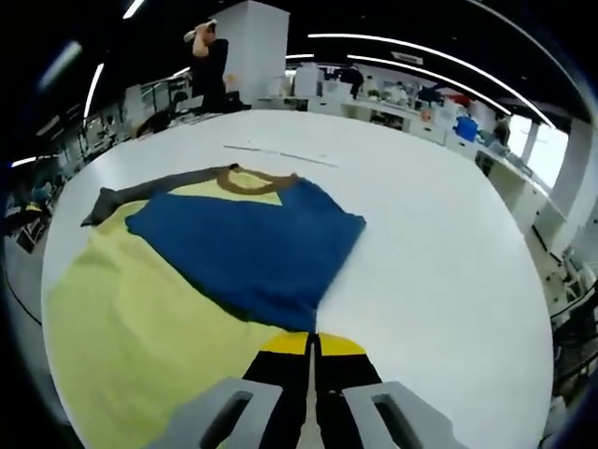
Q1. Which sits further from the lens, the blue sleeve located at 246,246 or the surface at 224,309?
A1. the blue sleeve located at 246,246

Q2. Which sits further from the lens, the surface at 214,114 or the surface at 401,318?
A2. the surface at 214,114

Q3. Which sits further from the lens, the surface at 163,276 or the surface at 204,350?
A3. the surface at 163,276

